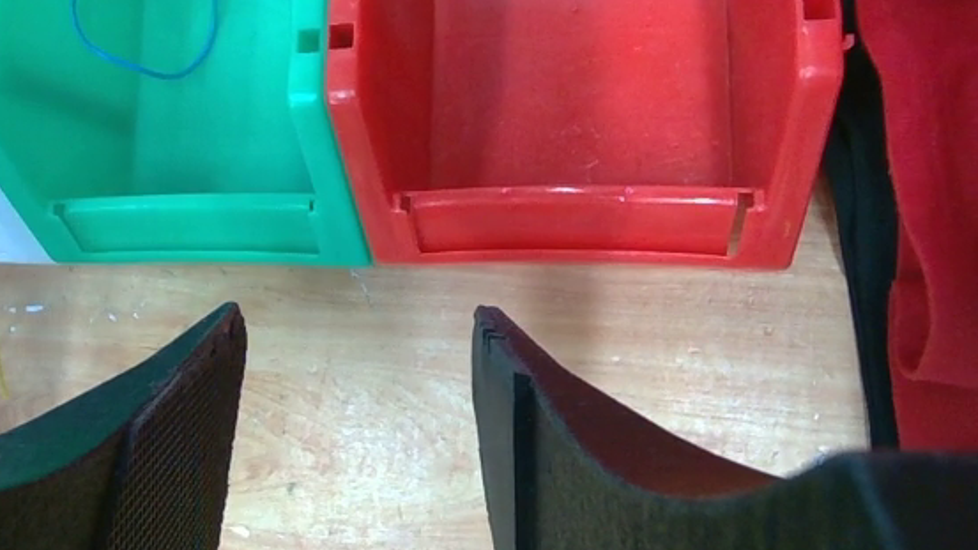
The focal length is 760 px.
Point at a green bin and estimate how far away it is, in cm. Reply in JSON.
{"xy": [151, 168], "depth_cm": 30.0}
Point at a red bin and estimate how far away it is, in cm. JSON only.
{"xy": [582, 78], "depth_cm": 25.7}
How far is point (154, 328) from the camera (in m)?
0.295
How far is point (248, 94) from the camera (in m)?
0.293
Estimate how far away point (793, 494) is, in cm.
3.8
